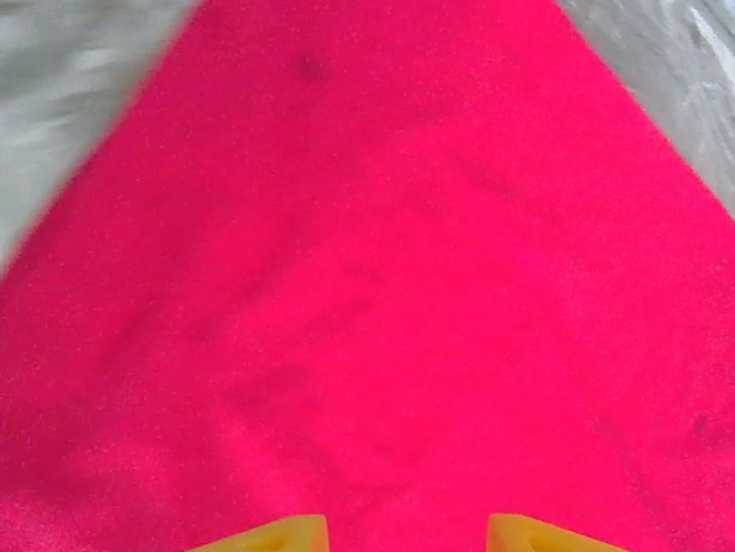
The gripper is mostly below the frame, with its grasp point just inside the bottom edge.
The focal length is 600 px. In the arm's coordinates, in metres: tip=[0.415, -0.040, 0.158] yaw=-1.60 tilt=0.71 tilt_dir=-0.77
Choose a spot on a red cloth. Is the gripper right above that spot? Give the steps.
Red cloth: pixel (385, 273)
Going straight down, the gripper lands at: (212, 440)
Gap right in the image ≈ 0.069 m
Gap up in the image ≈ 0.064 m
Image right, in the arm's axes = (cos(yaw), sin(yaw)) = (cos(-1.60), sin(-1.60)) = (-0.029, -1.000)
Image up, in the arm's axes = (-sin(yaw), cos(yaw)) = (1.000, -0.029)
Move = gap right · image right + gap up · image up = 0.069 · (-0.029, -1.000) + 0.064 · (1.000, -0.029) = (0.062, -0.071) m
Goal = tip + move = (0.415, -0.040) + (0.062, -0.071) = (0.477, -0.111) m
Distance to move = √(0.062² + (-0.071)²) = 0.094 m
Lined up (within 0.02 m)? 0.094 ≥ 0.02, so no
